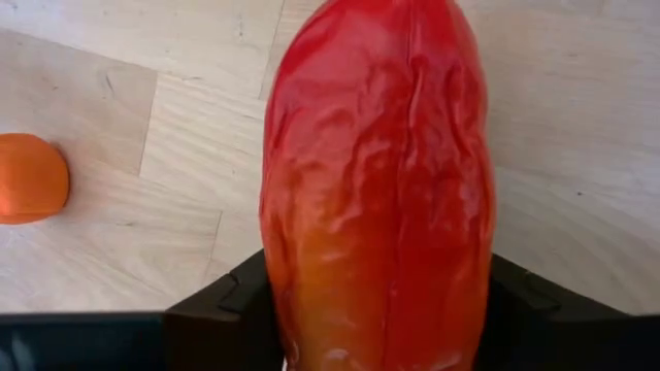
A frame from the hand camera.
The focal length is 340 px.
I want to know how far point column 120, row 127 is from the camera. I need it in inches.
6.1 inches.
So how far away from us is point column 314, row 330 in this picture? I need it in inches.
2.6 inches.
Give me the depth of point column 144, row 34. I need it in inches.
5.8 inches.
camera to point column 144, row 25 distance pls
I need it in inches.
5.8 inches.
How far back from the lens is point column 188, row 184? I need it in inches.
5.7 inches.
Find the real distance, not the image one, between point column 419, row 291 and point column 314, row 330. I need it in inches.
0.9 inches.
